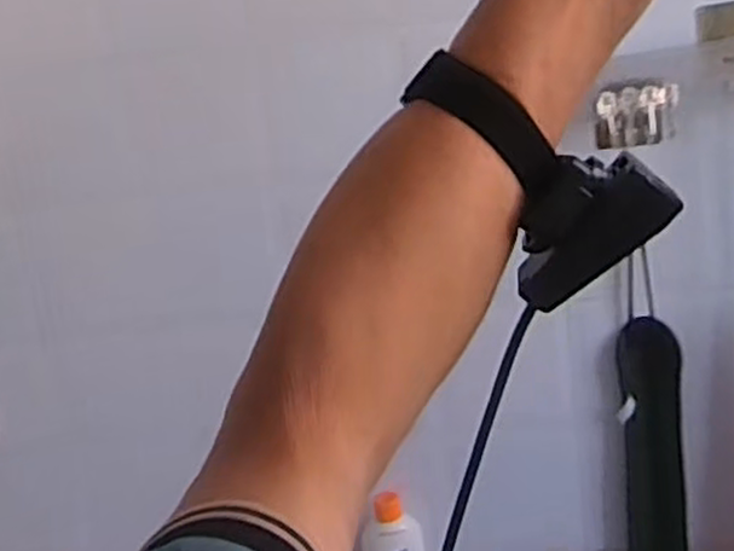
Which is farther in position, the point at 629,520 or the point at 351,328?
the point at 629,520

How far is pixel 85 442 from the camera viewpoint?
3.421 ft

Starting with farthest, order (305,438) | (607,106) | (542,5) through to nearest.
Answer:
(607,106) → (542,5) → (305,438)

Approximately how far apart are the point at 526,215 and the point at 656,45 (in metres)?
0.55

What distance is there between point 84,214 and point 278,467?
73.5 cm

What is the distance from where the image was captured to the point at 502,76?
338mm

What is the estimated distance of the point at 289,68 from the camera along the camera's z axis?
34.08 inches

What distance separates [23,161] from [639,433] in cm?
72.5

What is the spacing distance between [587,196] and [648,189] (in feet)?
0.08

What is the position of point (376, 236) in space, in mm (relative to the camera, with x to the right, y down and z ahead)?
(4, -15, 328)

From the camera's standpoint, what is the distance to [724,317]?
86.6cm

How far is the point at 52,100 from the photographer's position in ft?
3.06

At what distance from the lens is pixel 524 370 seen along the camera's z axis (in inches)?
36.82

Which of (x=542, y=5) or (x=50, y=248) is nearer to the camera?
(x=542, y=5)

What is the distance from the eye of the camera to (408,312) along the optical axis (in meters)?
0.33

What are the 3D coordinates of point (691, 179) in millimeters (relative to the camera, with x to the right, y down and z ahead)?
(315, -93, 843)

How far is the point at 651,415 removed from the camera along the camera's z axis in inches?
35.46

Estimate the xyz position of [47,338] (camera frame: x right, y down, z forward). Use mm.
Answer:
(-372, 74, 1016)

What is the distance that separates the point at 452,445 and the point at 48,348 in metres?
0.48

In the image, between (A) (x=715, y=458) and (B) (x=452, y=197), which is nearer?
(B) (x=452, y=197)

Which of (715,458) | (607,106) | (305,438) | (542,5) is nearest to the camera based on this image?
(305,438)

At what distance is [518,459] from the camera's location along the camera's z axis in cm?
97.6

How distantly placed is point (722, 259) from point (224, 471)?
673 millimetres
